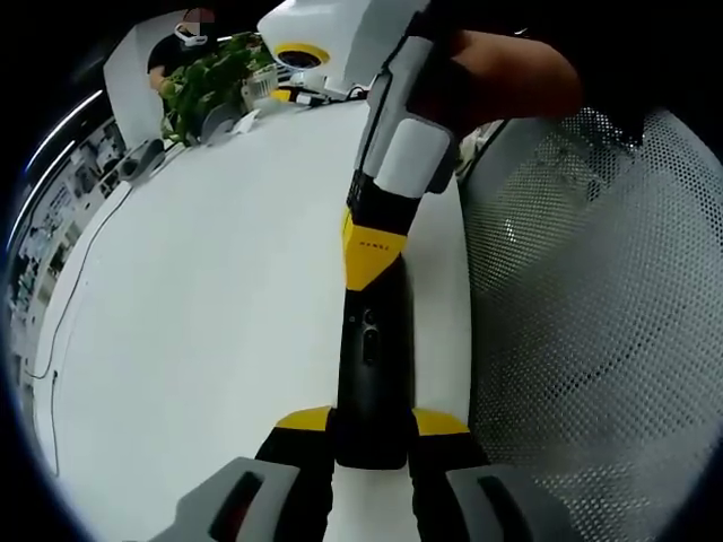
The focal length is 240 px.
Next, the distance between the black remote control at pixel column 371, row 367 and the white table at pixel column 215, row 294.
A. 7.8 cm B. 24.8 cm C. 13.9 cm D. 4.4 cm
C
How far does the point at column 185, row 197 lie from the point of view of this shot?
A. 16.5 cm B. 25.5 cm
B
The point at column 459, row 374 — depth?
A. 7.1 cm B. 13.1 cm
B
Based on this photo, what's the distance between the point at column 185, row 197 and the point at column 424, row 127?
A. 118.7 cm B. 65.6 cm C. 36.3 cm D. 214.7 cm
C
